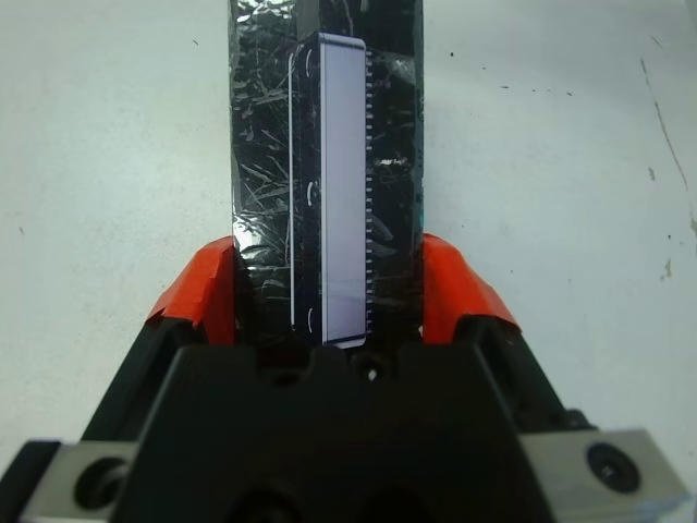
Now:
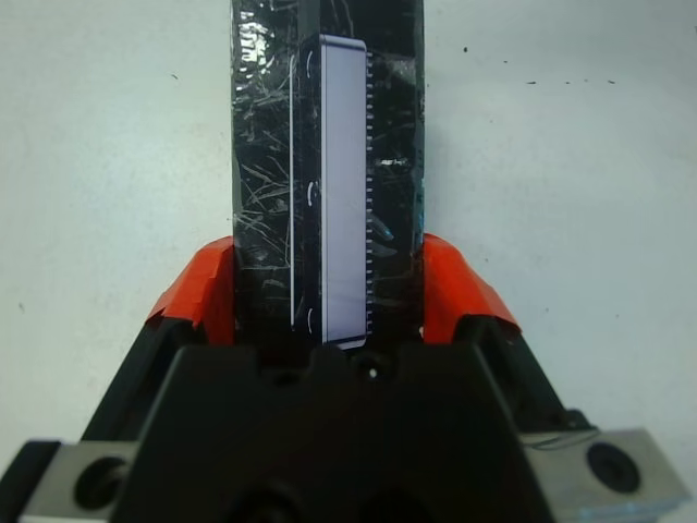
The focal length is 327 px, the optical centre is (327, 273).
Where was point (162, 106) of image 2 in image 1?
[191, 57]
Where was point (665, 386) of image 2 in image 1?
[623, 335]
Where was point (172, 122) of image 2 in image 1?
[199, 72]
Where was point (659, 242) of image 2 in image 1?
[616, 216]
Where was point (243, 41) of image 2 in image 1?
moved
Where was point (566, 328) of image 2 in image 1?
[539, 278]
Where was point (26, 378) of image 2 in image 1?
[27, 288]
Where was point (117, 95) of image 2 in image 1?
[148, 43]
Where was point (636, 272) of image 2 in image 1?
[597, 238]
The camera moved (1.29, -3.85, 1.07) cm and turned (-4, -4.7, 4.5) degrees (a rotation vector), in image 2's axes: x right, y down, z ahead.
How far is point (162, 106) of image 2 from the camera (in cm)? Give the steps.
Same point in image 1: (191, 57)
Lens distortion: small
With the camera's turn undone = (191, 57) rotated by (4, 4.7, -4.5) degrees = (198, 41)
Shift in y = 41 - 106 = -65 px
Pixels from centre = 41 - 273 = -232 px
Depth = (focal length * move down - pixels from centre * move ahead) / shift = (327 * (-3.85) - (-232) * 1.07) / (-65) = (-1258.95 - (-248.24)) / (-65) = -1010.71 / (-65) = 15.5 cm
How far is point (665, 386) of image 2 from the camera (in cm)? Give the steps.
Same point in image 1: (623, 335)
Lens distortion: too large to triangulate
Depth ~ 12.8 cm
